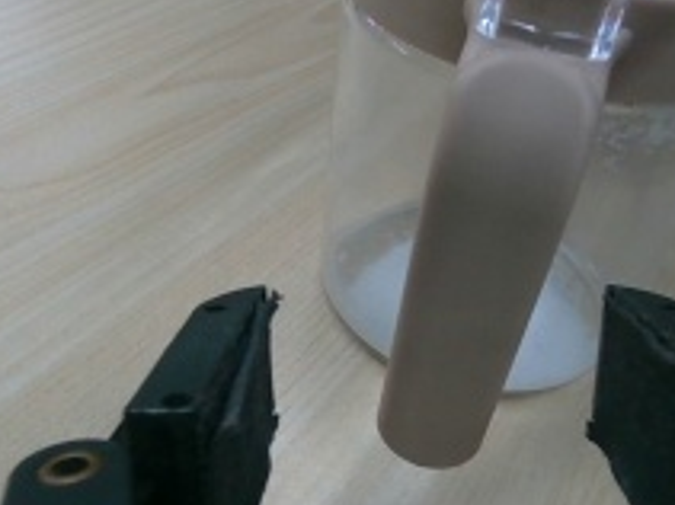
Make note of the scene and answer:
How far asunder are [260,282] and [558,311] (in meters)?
0.076

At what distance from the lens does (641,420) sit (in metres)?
0.080

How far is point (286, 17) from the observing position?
11.42 inches

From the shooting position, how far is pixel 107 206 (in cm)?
19.2

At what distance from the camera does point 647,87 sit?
0.315ft

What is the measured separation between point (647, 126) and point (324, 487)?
8.8 centimetres

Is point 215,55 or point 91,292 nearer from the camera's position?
point 91,292

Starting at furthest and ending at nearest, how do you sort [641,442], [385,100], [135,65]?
[135,65] > [385,100] > [641,442]

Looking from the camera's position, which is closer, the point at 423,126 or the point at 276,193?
the point at 423,126

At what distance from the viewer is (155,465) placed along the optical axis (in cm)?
7.0

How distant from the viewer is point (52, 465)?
0.068 metres

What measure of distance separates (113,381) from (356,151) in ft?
0.232

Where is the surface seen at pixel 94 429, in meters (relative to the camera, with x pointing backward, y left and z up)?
(-0.140, 0.049, -0.036)

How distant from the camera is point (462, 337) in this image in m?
0.090

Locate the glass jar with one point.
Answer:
(510, 177)

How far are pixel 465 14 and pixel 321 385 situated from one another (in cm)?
8.6

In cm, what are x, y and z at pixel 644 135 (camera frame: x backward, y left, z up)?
(-10.4, -4.7, 1.8)

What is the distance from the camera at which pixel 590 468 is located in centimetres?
14.1
